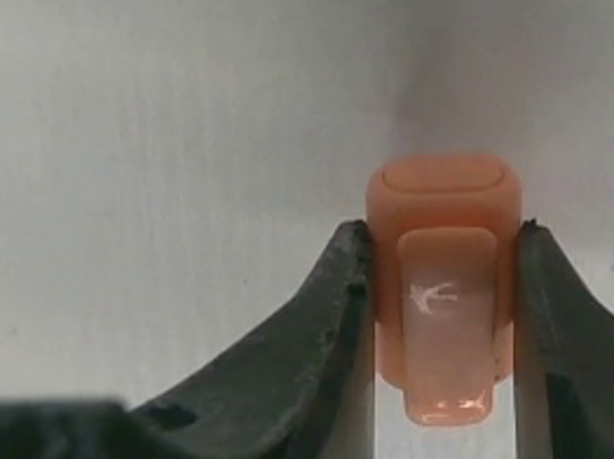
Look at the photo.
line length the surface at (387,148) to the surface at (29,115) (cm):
7.1
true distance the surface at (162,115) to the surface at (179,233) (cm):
2.5
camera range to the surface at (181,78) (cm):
17.4
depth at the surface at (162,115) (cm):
17.9
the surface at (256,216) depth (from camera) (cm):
18.3
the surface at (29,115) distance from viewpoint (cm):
18.7
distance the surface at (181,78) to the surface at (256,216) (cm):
3.0
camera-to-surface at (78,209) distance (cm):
19.4
